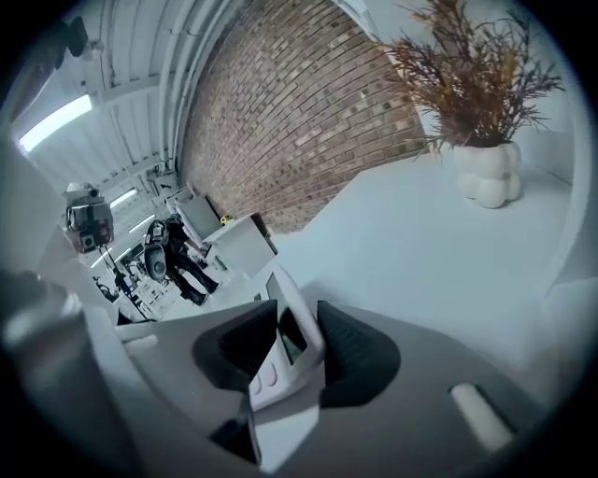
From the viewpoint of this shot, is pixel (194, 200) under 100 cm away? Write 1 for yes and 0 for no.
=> 0
